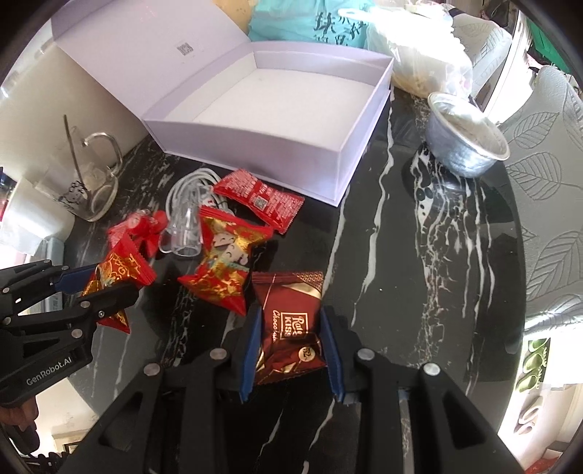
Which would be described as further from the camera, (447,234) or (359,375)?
(447,234)

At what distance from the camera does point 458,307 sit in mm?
137

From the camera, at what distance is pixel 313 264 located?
17.0 centimetres

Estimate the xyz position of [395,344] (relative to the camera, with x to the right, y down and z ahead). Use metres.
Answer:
(0.076, 0.073, 0.137)

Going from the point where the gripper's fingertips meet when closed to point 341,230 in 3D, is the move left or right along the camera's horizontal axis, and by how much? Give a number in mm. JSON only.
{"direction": "right", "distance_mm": 40}

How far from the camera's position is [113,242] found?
15.7cm

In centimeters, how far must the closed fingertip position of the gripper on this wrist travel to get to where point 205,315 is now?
7.3

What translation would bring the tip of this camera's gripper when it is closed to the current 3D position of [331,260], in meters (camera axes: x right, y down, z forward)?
(0.031, -0.023, 0.039)

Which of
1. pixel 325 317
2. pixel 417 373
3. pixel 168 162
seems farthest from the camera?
pixel 168 162

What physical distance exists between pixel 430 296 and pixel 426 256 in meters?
0.033

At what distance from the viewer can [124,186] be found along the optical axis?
0.727ft

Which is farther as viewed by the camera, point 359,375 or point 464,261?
point 464,261

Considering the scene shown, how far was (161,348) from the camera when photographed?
144mm

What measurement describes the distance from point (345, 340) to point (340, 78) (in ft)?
1.154

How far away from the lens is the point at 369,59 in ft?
0.701

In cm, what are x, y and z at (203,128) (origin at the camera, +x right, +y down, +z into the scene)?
(-7.5, -9.9, 16.7)

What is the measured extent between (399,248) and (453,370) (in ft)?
0.365

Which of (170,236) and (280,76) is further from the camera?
(280,76)

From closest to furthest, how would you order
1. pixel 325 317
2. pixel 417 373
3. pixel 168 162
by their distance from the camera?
pixel 417 373
pixel 325 317
pixel 168 162

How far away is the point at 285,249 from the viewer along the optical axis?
17.8 cm

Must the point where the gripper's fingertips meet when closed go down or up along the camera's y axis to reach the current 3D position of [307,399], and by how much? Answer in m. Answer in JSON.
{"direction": "down", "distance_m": 0.069}

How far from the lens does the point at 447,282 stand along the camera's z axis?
0.147m

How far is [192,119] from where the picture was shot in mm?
272

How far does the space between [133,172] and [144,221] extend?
12.3cm

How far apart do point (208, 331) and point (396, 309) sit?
0.458ft

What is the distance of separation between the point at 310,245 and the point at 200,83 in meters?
0.305

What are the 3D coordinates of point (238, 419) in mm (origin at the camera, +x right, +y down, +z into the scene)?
(-37, 125, 121)
